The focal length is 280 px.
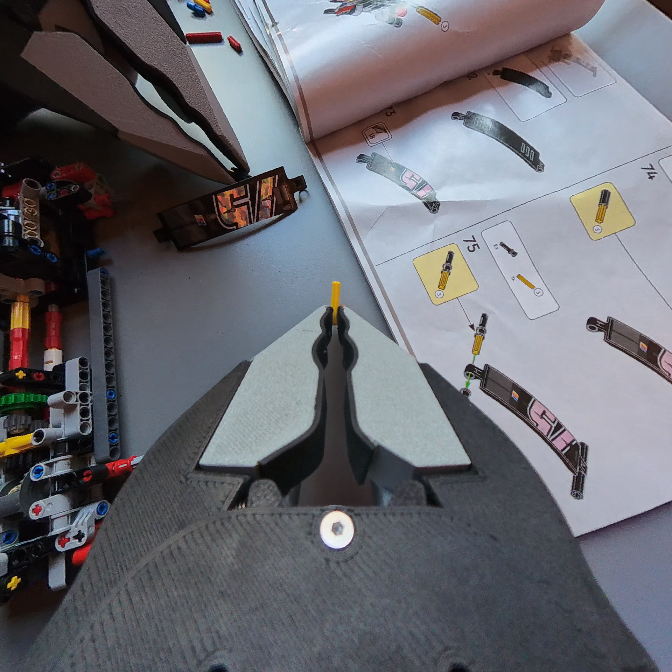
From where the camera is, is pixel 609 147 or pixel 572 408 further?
pixel 609 147

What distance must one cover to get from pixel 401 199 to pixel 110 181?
0.694 feet

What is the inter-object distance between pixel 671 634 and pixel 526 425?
0.295 feet

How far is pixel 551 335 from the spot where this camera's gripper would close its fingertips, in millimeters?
111

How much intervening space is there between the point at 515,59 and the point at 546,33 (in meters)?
0.017

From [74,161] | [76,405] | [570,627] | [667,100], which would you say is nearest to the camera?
[570,627]

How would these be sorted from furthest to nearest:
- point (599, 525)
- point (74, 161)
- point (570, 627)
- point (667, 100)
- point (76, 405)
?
point (74, 161), point (667, 100), point (76, 405), point (599, 525), point (570, 627)

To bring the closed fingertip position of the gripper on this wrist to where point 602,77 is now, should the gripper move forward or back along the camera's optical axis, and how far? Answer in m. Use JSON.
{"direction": "forward", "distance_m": 0.022}

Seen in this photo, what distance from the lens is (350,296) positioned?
0.538 ft

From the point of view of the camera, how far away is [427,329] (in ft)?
0.496

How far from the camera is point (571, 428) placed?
0.433 feet

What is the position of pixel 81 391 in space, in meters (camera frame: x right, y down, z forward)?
(-0.146, 0.032, 0.162)

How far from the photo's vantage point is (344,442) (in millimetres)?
145

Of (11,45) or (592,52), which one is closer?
(11,45)

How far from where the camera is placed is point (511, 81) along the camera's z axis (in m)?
0.182

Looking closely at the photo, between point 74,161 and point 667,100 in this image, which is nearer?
point 667,100

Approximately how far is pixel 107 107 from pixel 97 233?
0.084 m

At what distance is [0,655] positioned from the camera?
138mm

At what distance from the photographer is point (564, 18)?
0.168 meters

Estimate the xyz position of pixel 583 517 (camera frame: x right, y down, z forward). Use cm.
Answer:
(10.9, 7.9, 12.3)

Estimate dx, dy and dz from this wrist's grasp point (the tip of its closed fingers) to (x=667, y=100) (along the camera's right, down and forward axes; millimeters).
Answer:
(202, -129, 18)

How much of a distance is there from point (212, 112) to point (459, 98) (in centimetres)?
15.6

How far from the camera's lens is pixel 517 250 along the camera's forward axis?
15.5cm

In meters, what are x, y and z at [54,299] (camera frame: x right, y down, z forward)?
(-0.175, -0.023, 0.175)

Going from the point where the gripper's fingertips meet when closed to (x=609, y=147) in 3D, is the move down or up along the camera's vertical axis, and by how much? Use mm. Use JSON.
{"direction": "up", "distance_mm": 95}

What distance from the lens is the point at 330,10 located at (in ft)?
0.577

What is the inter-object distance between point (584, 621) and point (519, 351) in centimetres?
12.1
